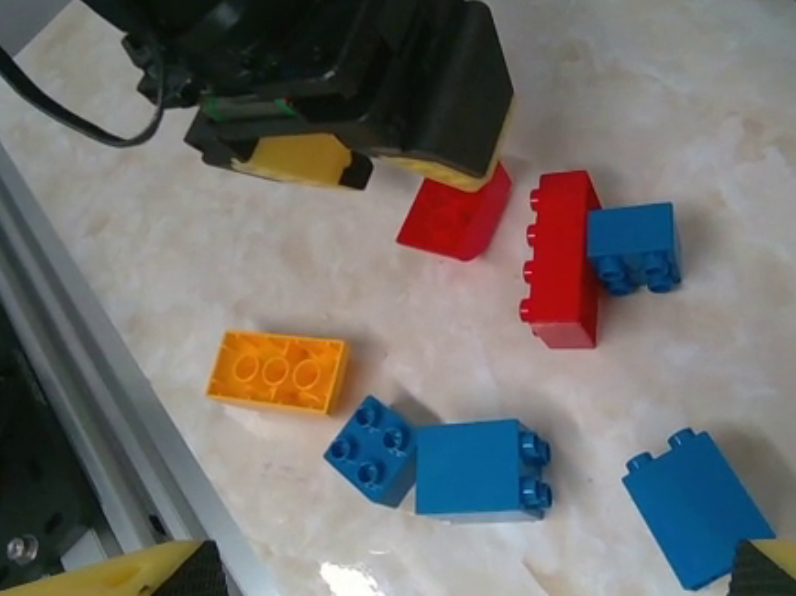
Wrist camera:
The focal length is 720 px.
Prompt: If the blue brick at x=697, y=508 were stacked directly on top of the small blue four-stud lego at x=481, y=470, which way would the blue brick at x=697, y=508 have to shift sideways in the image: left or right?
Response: left

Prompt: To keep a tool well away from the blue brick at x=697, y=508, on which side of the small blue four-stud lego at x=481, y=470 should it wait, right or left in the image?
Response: left

